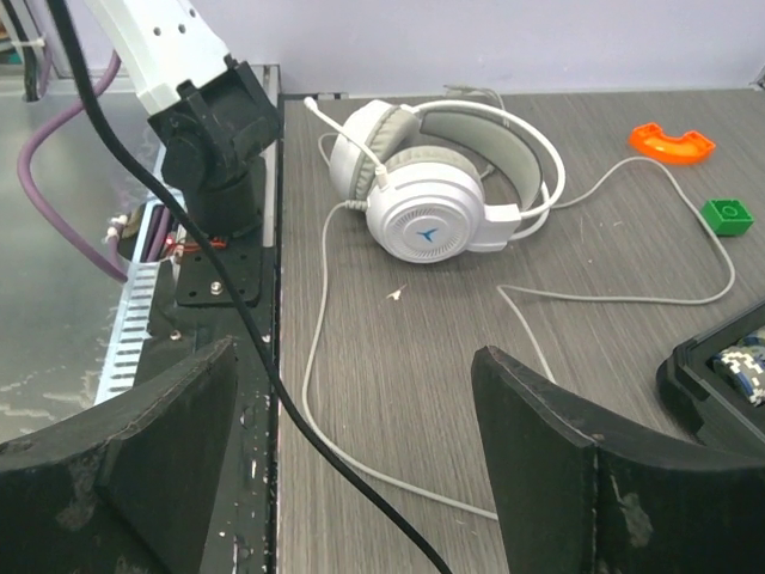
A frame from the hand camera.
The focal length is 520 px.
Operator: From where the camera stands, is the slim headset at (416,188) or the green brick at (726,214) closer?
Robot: slim headset
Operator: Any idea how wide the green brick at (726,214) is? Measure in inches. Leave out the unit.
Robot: 1.7
